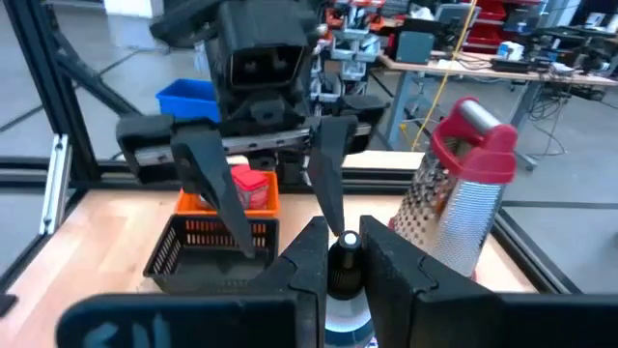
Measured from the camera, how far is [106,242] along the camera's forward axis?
46.4cm

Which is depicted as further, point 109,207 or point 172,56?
point 172,56

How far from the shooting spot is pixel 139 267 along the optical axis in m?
0.432

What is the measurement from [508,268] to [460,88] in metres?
4.458

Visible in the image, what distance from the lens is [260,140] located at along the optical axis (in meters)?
0.223

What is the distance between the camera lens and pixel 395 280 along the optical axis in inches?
2.69

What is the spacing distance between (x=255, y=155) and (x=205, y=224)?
0.264 metres

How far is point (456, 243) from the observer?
0.414 metres

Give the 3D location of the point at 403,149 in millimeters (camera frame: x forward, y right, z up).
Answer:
(2661, 797, 229)

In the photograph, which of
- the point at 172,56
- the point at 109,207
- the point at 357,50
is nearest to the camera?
the point at 109,207

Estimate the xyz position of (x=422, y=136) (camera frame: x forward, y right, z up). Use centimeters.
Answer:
(291.8, 105.7, 37.0)

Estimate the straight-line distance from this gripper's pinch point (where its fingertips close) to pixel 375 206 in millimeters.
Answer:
507

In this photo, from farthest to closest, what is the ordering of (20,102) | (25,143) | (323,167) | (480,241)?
(20,102) → (25,143) → (480,241) → (323,167)

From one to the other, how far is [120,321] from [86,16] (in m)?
6.867

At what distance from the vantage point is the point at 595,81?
2.264 m

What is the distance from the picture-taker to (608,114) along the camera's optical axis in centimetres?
416.1

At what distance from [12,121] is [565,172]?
4.568 meters

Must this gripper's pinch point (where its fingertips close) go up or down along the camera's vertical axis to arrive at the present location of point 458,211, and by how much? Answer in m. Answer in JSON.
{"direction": "down", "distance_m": 0.026}

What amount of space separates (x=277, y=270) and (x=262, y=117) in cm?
16.1

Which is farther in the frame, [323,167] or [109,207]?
[109,207]

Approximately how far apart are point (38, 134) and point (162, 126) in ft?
9.481

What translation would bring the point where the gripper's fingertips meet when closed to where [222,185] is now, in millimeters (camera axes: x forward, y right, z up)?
(79, -63, 13)

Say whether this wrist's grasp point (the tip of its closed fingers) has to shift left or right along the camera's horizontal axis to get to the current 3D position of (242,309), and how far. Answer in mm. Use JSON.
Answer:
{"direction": "left", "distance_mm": 18}

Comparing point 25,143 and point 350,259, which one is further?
point 25,143

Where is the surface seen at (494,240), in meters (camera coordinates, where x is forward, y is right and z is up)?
(0.552, 0.330, -0.114)

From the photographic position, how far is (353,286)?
0.093 metres

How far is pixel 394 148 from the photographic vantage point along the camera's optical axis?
8.709 ft
